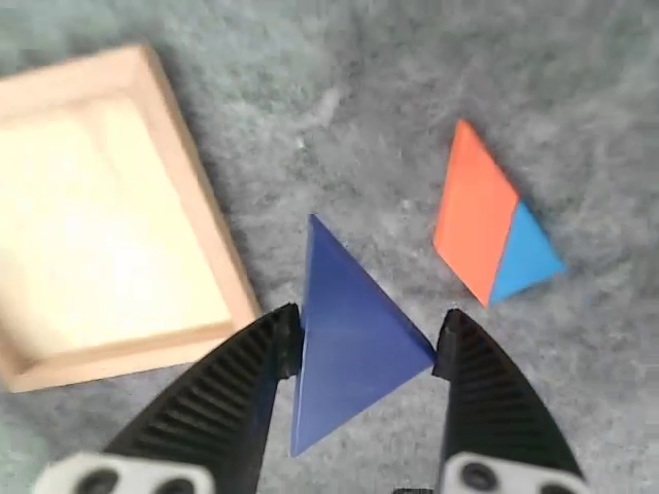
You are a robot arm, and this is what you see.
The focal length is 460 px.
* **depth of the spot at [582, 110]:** 155 mm
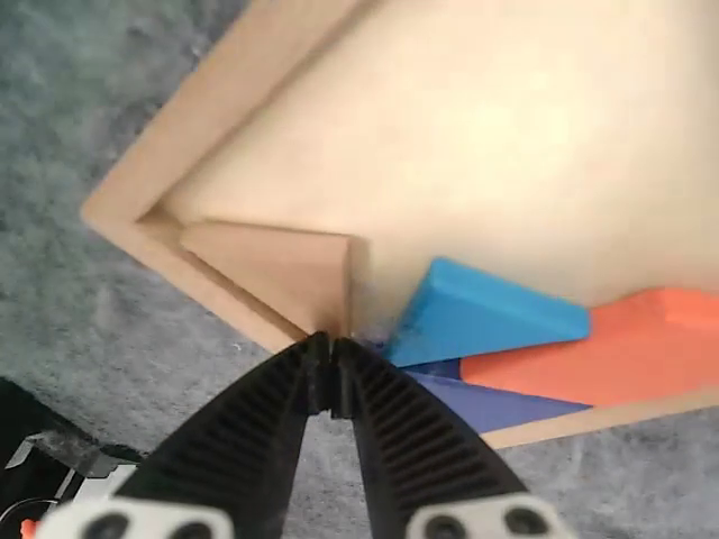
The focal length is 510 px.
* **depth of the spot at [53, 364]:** 163 mm
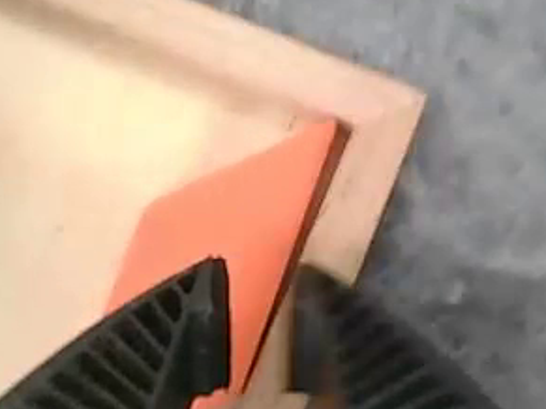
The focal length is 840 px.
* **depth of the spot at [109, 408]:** 98 mm
